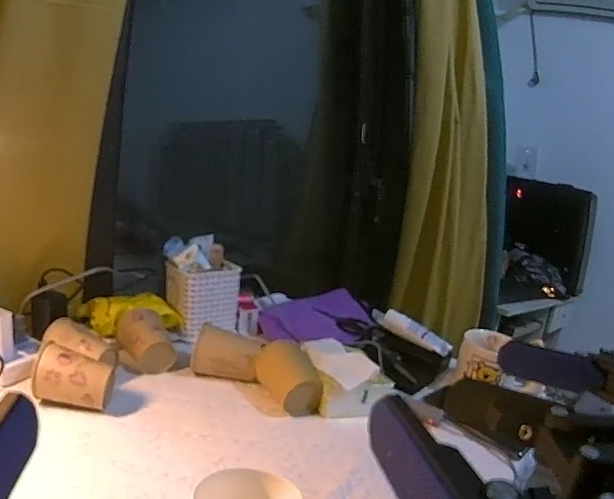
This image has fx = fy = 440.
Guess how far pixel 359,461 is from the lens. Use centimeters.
42 centimeters
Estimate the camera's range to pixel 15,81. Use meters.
0.43 meters
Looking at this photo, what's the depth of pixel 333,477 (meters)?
0.39 meters
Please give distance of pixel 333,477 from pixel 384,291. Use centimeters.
95 centimeters
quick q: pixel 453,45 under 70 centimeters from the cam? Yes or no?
no
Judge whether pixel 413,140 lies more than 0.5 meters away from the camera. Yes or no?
yes
